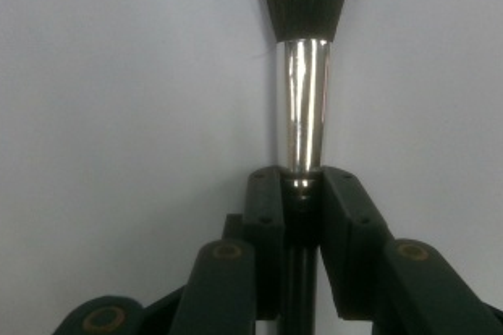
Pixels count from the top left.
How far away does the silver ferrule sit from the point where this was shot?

80 mm

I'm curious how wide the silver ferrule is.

11 mm

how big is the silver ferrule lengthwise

36 mm

